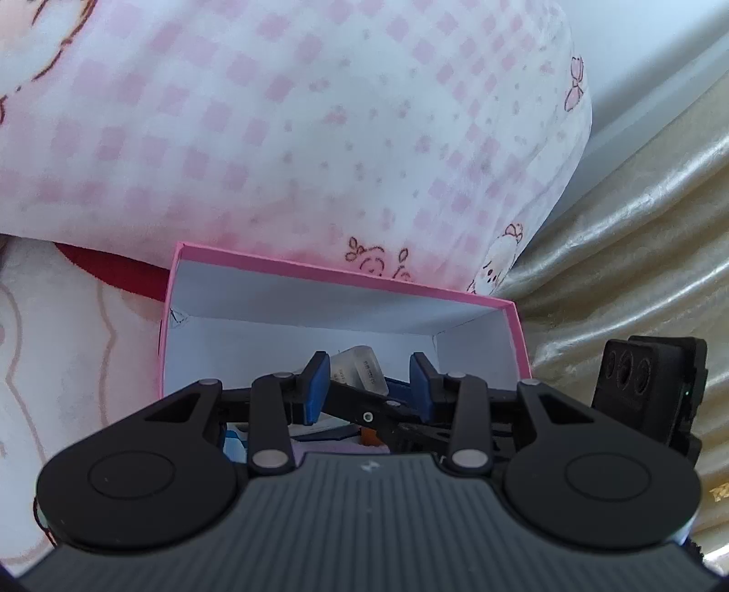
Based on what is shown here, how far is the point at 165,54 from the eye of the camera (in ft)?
0.370

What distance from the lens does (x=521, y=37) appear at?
0.209 m

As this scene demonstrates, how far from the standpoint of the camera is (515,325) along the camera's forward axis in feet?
0.969

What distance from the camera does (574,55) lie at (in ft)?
0.810

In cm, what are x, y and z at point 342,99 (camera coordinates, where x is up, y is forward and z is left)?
(11.2, 18.9, 1.6)

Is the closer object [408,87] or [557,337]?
[408,87]

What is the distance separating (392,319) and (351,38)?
221 mm

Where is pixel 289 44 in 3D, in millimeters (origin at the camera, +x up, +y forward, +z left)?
(129, 150, 43)

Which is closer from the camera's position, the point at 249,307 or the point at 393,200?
the point at 249,307

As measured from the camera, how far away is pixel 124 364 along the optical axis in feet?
0.609

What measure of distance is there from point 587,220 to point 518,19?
370 mm

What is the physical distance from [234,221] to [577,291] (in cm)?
58.3

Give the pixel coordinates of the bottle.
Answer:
[357,371]

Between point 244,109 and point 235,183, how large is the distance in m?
0.044

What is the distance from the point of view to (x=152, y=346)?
0.668 feet

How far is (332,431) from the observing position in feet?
0.709

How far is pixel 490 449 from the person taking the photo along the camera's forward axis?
0.206 feet

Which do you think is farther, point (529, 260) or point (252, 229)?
point (529, 260)

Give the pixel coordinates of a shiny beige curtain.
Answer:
(637,255)
